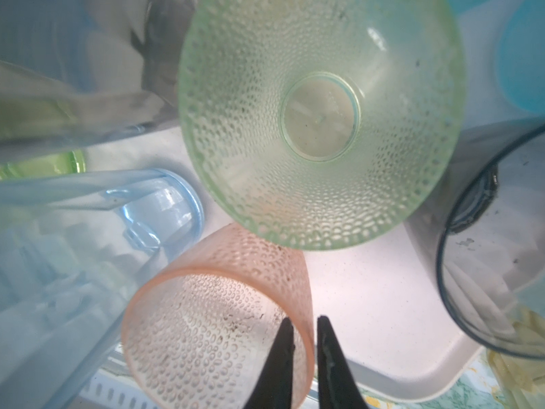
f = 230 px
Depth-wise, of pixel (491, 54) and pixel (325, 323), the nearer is pixel (325, 323).
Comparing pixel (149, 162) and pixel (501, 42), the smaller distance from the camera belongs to pixel (501, 42).
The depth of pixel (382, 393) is 171 millimeters.
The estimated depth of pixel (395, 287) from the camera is 155 millimeters.
